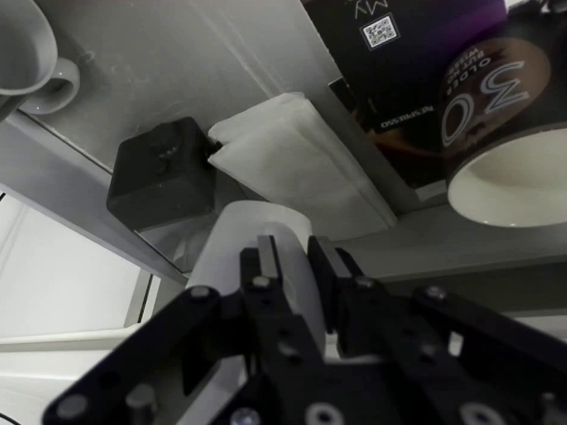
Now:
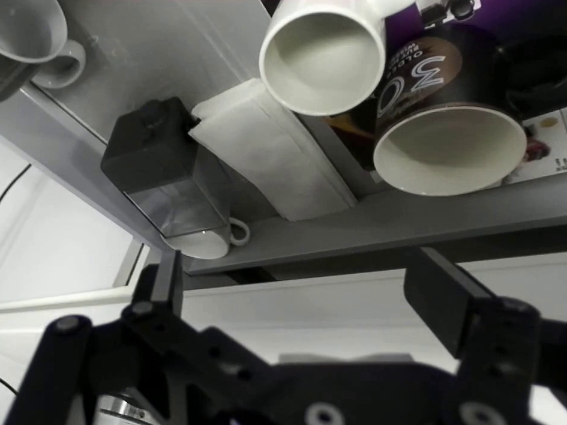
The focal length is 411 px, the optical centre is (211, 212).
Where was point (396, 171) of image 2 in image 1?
[476, 205]
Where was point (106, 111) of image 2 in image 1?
[106, 135]
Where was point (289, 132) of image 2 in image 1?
[327, 152]
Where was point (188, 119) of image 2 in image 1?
[205, 143]
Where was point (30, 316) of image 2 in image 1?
[33, 355]
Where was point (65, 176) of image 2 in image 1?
[62, 212]
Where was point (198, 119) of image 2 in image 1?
[218, 143]
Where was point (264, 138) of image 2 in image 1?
[297, 160]
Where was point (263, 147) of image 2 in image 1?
[295, 170]
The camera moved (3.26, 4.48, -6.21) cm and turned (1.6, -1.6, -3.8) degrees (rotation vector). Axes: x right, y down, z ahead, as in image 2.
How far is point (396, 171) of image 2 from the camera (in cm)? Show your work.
In image 1: (476, 205)
Lens distortion: small
Without the rotation = (476, 205) rotated by (-1.6, 1.6, 3.8) degrees = (492, 235)
Parallax in x = 492 - 396 = 96 px
Pixels from centre = 492 - 211 = 281 px
Depth = (focal length * move right - pixels from centre * move ahead) / parallax = (411 * 3.26 - 281 * (-6.21)) / 96 = (1339.86 - (-1745.01)) / 96 = 3084.87 / 96 = 32.1 cm
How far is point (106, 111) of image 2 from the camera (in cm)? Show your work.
In image 1: (106, 135)
Lens distortion: small
Without the rotation = (106, 135) rotated by (-1.6, 1.6, 3.8) degrees = (124, 141)
Parallax in y = 141 - 111 = 30 px
Pixels from centre = 141 - 212 = -71 px
Depth = (focal length * move down - pixels from centre * move ahead) / parallax = (411 * 4.48 - (-71) * (-6.21)) / 30 = (1841.28 - 440.91) / 30 = 1400.37 / 30 = 46.7 cm
